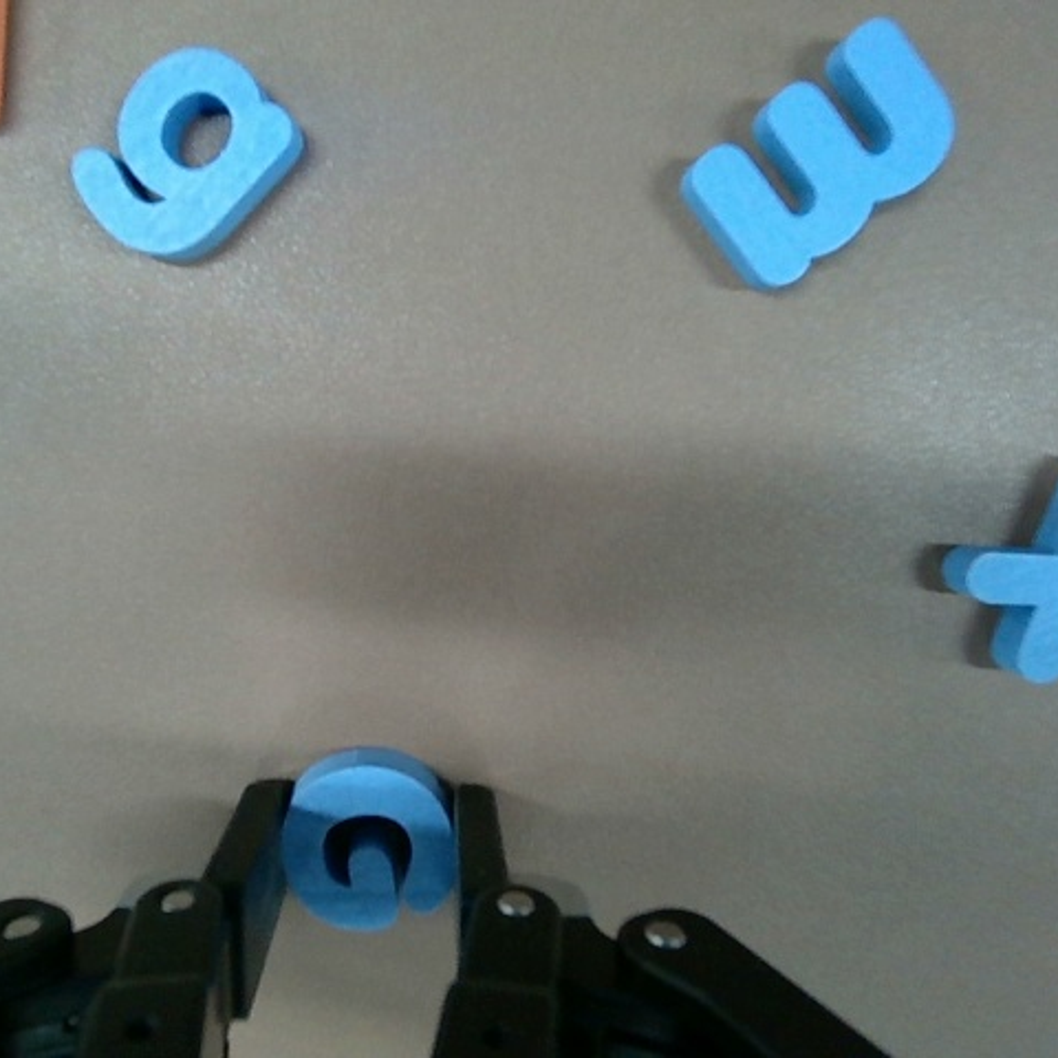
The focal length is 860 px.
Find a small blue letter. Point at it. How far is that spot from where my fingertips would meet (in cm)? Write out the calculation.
Where the fingertips would meet: pixel (367, 861), depth ≈ 16.4 cm
Small blue letter: pixel (173, 210), depth ≈ 13.3 cm
Ahead = object depth − fingertip depth = 13.3 − 16.4 = -3.1 cm
Right of the fingertips ≈ -2.9 cm
Down from the fingertips ≈ -11.4 cm
Total distance = √(ahead² + right² + down²) = √((-3.1)² + (-2.9)² + (-11.4)²) = 12.2 cm
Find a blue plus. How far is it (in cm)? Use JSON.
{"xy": [1048, 585], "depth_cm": 13.8}
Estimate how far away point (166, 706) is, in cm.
15.5
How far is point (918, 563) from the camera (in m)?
0.146
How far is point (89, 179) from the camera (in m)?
0.133
